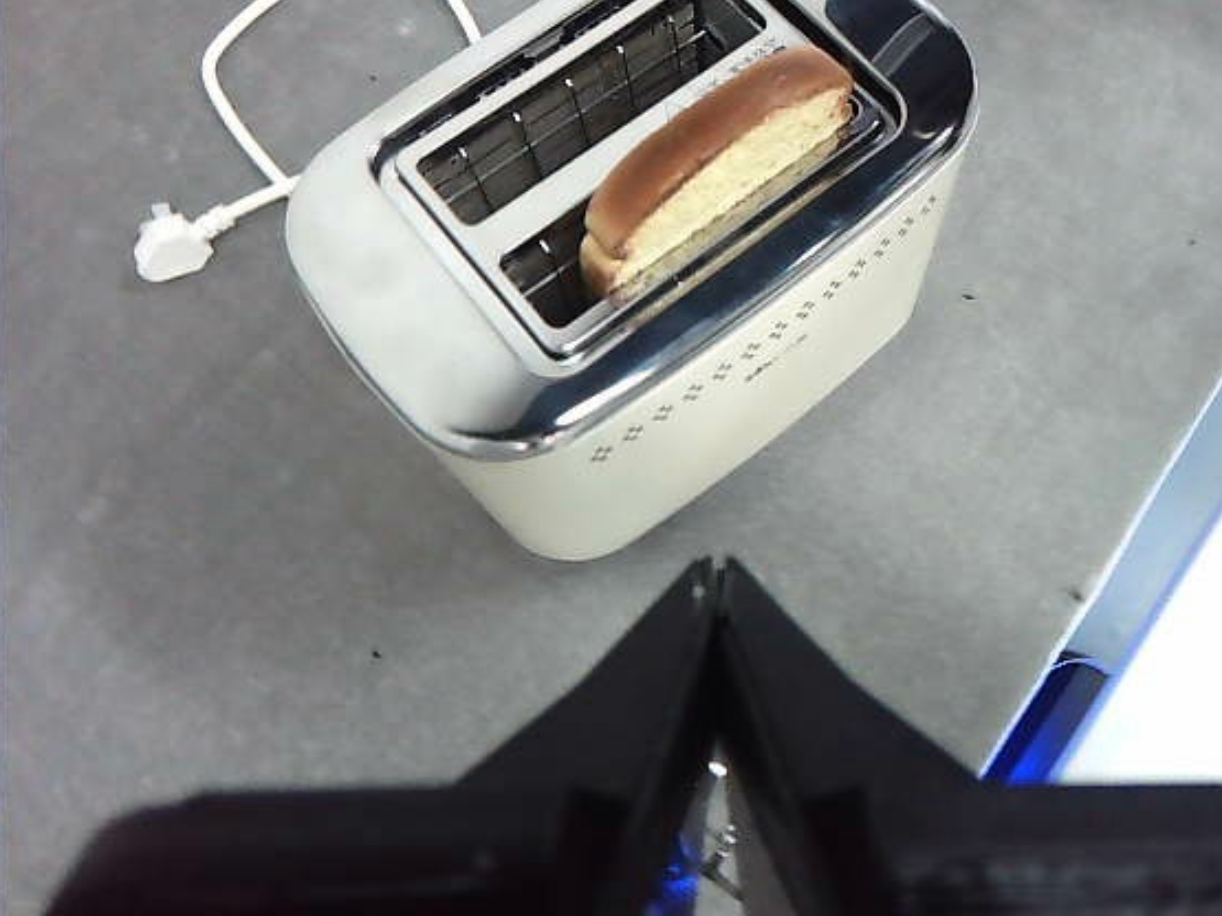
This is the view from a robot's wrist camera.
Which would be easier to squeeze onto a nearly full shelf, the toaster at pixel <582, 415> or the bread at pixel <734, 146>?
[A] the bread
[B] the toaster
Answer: [A]
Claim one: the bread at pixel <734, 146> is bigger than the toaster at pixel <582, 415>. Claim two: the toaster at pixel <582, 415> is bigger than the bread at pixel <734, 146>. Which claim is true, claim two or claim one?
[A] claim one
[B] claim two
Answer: [B]
